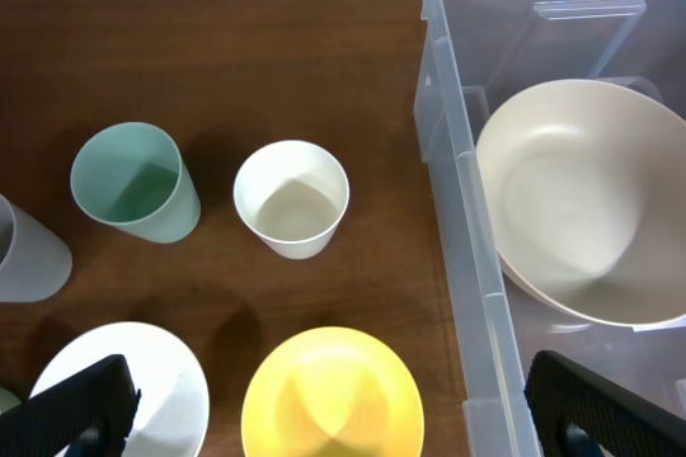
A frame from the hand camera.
1. Sideways bump of the green cup with the gripper: leading edge is left or right, camera view?
left
2. With the least rotation, the arm should get the green cup off the edge of the image. Should the camera yaw right or left?
right
3. Scanning the photo from its left edge to its right, does the centre come after or before the white bowl at 615,213?
before
